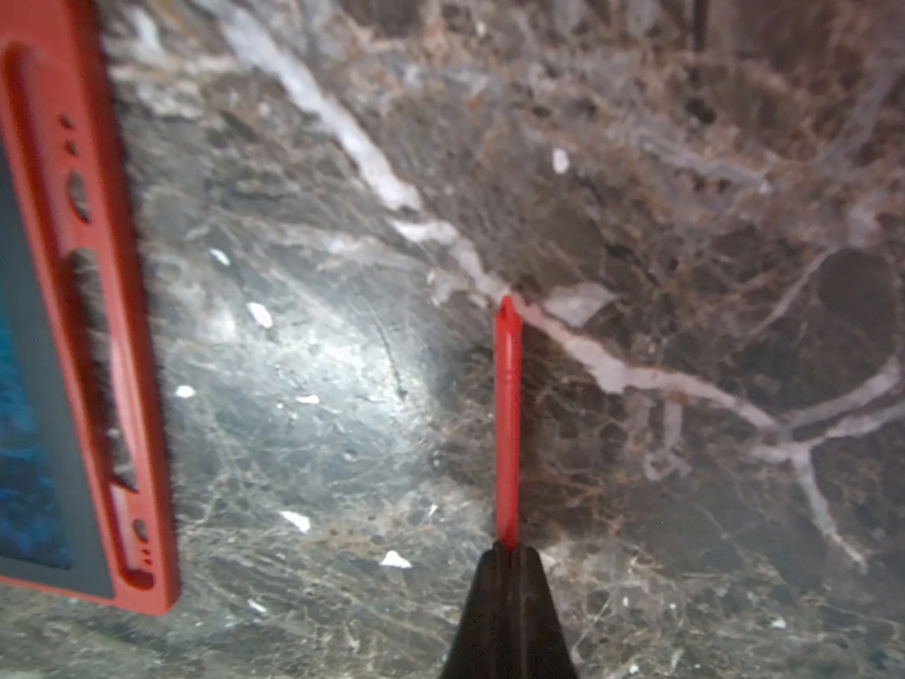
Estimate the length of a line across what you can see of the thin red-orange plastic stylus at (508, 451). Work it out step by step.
Physical span ≈ 5.7 cm
Opposite edges: (508, 295), (508, 548)
Apparent span = 548 − 295 = 253 px
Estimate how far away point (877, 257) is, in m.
0.071
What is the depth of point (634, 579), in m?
0.105
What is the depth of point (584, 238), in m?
0.072
